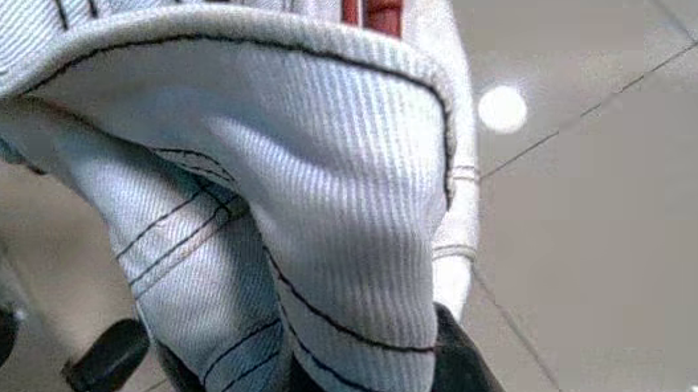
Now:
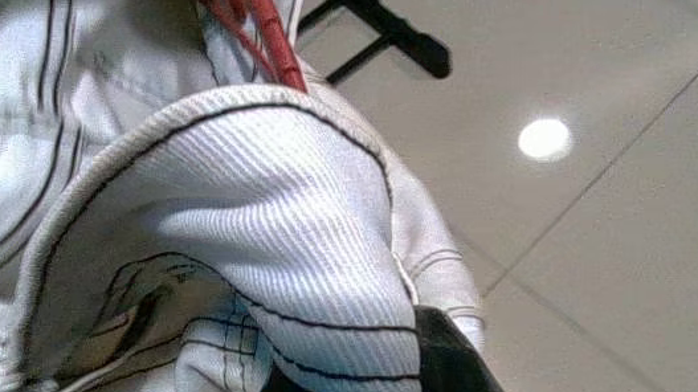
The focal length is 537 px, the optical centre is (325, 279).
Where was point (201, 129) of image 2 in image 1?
moved
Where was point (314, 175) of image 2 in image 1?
moved
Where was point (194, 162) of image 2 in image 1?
moved
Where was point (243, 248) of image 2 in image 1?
moved
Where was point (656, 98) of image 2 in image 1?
[608, 85]
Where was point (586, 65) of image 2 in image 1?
[556, 35]
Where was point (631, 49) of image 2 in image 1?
[600, 32]
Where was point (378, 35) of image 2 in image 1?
out of view
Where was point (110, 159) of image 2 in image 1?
moved
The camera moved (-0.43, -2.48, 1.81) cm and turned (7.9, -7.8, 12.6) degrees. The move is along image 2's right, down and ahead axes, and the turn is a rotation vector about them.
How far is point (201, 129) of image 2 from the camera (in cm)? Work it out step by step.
Same point in image 1: it moved, so can't triangulate
Depth ≈ 5.9 cm
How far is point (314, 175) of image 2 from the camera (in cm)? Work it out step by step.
Same point in image 1: it moved, so can't triangulate
Depth ≈ 6.0 cm
